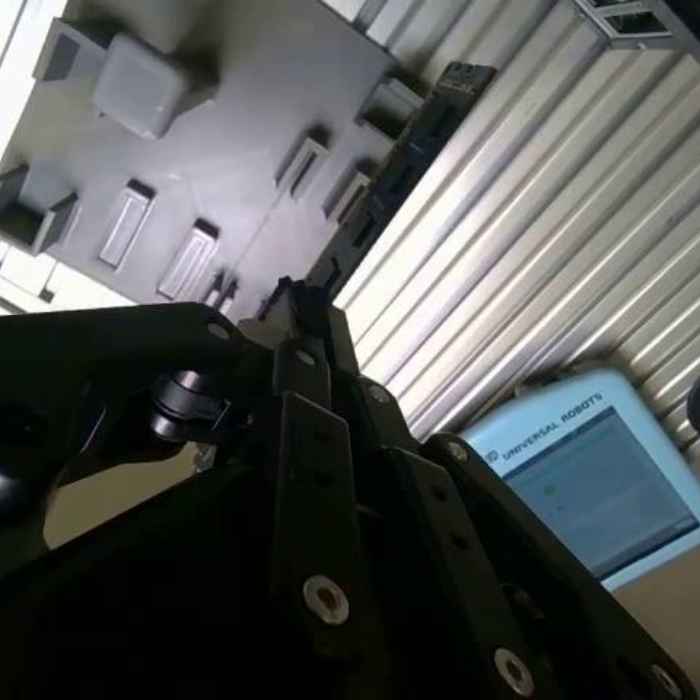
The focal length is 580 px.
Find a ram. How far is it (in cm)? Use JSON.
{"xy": [387, 183], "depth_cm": 15.5}
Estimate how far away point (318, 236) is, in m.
0.374
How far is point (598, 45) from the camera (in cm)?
32.7
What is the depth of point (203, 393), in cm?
10.6
